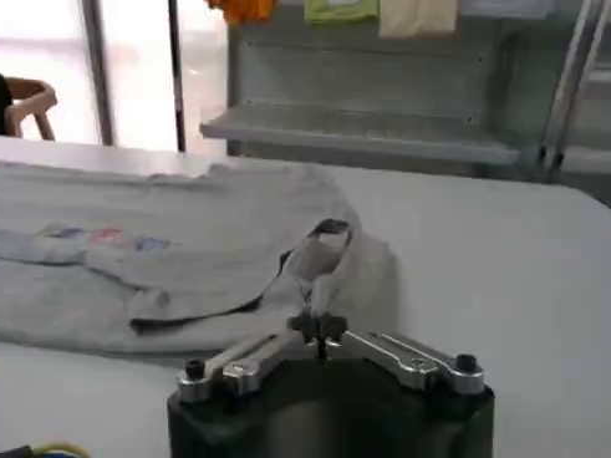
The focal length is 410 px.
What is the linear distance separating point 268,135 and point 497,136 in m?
0.74

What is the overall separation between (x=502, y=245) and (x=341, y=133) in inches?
33.06

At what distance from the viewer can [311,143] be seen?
1.18 meters

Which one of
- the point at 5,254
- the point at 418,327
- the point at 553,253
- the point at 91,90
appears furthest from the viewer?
the point at 91,90

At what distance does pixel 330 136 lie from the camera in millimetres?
1170

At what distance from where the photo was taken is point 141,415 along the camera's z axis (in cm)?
20.6

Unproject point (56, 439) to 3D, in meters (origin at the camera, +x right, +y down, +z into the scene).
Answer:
(-0.119, 0.101, 0.190)

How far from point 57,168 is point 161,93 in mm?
1417

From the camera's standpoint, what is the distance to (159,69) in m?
1.77

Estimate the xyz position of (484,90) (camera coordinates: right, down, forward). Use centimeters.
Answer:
(62.6, -48.3, 141.6)

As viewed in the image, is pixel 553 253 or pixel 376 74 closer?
pixel 553 253

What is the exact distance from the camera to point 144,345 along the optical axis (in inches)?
9.69

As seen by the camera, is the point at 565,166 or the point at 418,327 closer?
the point at 418,327

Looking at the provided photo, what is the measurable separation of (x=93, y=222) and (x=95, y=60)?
1.73 m

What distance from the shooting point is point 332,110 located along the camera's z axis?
4.865 ft

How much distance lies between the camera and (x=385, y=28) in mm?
1022

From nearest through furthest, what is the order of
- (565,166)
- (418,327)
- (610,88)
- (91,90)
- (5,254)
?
(418,327) → (5,254) → (565,166) → (610,88) → (91,90)

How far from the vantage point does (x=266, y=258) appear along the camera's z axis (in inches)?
13.58

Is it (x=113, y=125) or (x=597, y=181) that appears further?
(x=113, y=125)

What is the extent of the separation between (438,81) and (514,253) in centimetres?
118.1

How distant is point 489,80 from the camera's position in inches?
54.96

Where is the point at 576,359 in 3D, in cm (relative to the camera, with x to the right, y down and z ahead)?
(18.0, 8.6, 26.5)

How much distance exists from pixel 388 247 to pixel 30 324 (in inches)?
11.65
